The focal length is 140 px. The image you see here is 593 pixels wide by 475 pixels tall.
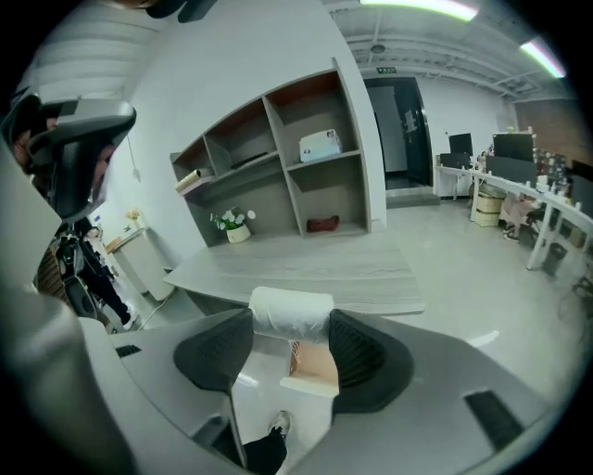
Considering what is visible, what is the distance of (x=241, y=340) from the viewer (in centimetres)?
7.5

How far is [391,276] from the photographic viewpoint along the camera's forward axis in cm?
26.0

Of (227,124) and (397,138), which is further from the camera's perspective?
(397,138)

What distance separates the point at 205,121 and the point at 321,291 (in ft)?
2.967

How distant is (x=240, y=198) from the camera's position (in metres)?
0.678

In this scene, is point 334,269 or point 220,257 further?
point 220,257

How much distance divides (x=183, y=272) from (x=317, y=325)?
0.724 m

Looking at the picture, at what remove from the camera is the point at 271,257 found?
474 millimetres

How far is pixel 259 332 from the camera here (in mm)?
95

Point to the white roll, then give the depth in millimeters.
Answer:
(290,314), 93 millimeters

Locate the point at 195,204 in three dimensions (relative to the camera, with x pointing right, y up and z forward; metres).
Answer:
(-0.572, 0.205, 0.691)

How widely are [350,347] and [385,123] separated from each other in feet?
13.344

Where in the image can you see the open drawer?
(311,368)

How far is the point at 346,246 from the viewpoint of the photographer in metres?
0.415

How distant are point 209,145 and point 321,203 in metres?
0.537

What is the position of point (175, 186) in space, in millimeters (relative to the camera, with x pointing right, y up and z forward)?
(-621, 276, 566)

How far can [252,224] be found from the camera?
0.732m

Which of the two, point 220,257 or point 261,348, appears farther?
point 261,348

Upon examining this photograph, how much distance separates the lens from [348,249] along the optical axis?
39.7 cm
